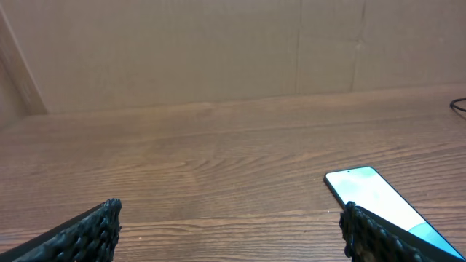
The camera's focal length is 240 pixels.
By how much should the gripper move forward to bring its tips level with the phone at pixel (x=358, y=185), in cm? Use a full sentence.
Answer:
Along the tool axis, the phone at pixel (x=358, y=185) sits beyond the tool tip by 18.6 cm.
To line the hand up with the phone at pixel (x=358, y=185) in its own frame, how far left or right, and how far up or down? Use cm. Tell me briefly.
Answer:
Go 17.1 cm right and 13.5 cm down.
